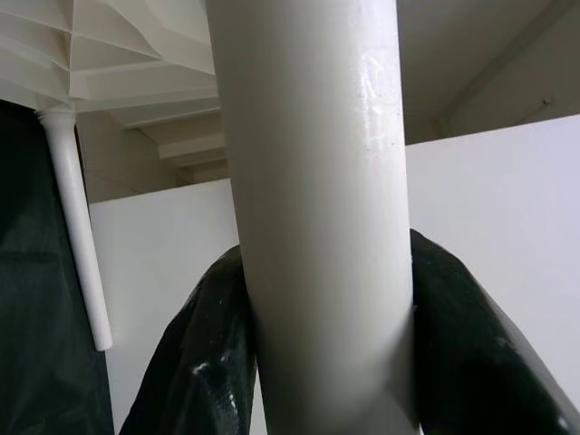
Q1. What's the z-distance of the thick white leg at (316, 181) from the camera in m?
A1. 0.058

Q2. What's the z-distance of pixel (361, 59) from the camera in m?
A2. 0.058

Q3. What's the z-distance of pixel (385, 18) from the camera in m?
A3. 0.060

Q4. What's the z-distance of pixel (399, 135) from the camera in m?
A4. 0.065

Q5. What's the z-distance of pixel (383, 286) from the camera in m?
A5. 0.062

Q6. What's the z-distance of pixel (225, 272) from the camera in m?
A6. 0.074

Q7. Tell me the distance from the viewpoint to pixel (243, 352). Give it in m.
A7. 0.063

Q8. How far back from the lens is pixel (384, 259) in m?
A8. 0.062

